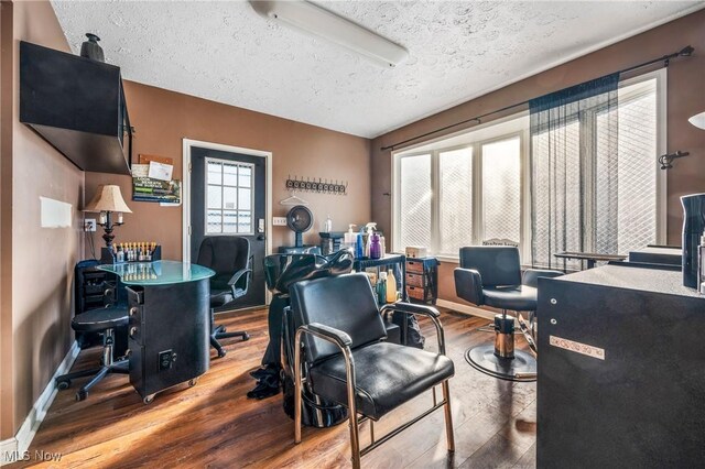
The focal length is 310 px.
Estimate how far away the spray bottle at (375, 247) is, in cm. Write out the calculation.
Endpoints: (376, 231), (376, 259)
True span ~ 19.9 cm
Apparent span = 259 - 231 = 28 px
Depth = focal length * true span / apparent span = 310 * 19.9 / 28 = 220.3 cm
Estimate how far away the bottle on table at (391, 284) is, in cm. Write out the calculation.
Endpoints: (391, 269), (391, 303)
True span ~ 23.8 cm
Apparent span = 303 - 269 = 34 px
Depth = focal length * true span / apparent span = 310 * 23.8 / 34 = 217.0 cm
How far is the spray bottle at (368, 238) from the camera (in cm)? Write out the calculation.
Endpoints: (370, 221), (369, 257)
True span ~ 26.3 cm
Apparent span = sqrt((370 - 369)**2 + (257 - 221)**2) = 36 px
Depth = focal length * true span / apparent span = 310 * 26.3 / 36 = 226.5 cm
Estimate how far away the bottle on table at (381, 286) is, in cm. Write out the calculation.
Endpoints: (381, 271), (381, 305)
True span ~ 23.6 cm
Apparent span = 305 - 271 = 34 px
Depth = focal length * true span / apparent span = 310 * 23.6 / 34 = 215.2 cm
